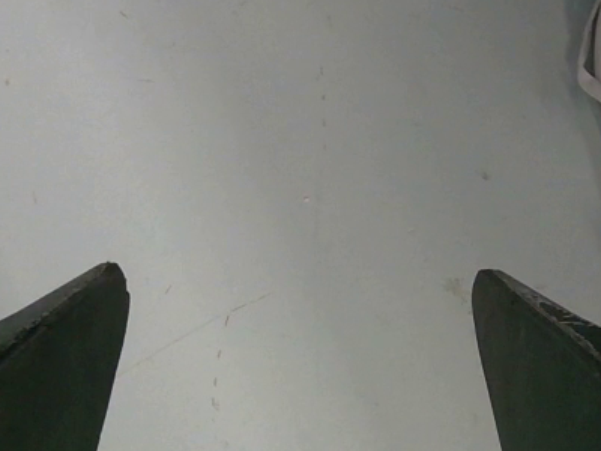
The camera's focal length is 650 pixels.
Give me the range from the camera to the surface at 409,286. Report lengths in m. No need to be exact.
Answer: 0.39
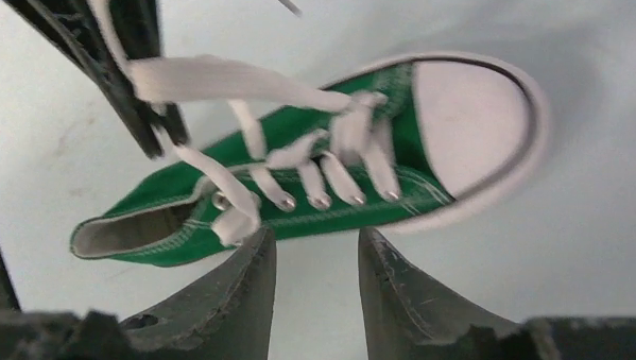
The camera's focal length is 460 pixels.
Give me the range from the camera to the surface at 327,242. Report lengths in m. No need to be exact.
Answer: 0.28
